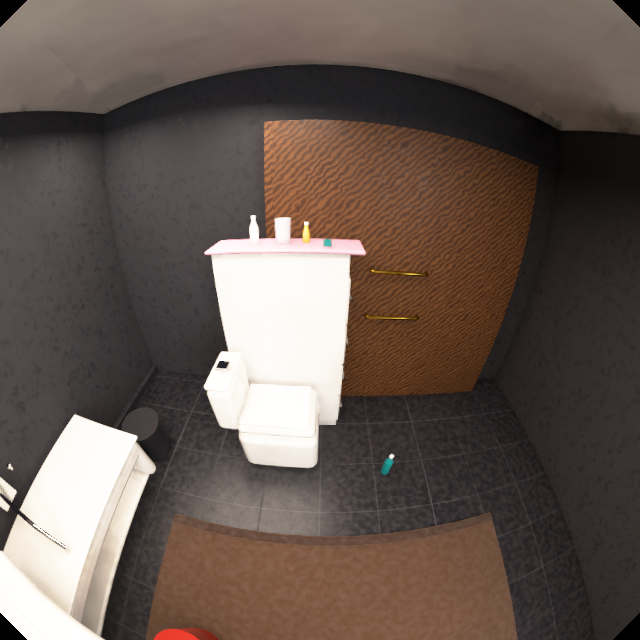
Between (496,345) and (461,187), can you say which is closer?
(461,187)

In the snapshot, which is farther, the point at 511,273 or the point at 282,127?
the point at 511,273

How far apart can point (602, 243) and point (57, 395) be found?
160.67 inches

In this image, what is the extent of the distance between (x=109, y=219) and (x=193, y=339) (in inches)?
55.28

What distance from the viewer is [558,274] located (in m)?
1.55

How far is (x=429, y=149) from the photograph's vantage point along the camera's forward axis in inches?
50.92

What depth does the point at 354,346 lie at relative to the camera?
2.08m

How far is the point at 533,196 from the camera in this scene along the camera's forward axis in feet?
4.43

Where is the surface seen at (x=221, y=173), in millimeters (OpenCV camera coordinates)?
(-696, -1035, 1556)

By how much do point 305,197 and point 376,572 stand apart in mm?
2371

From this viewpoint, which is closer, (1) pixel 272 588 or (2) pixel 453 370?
(1) pixel 272 588

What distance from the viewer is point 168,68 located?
86.8 centimetres

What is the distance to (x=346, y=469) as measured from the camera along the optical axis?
1.72 m

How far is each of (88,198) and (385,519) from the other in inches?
127.83

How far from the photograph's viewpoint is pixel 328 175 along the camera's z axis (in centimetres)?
142.2

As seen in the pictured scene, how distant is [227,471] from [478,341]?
234.5 cm

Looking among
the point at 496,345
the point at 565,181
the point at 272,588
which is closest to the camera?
the point at 272,588

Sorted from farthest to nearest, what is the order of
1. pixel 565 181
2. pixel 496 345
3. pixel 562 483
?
pixel 496 345 > pixel 565 181 > pixel 562 483

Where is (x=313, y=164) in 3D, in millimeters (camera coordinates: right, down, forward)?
(-39, -939, 1388)

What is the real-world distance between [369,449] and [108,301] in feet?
8.37

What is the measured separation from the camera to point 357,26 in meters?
0.66

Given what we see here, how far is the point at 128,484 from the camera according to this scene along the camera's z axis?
3.953 ft

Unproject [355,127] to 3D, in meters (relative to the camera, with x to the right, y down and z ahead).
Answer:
(0.212, -1.148, 1.256)
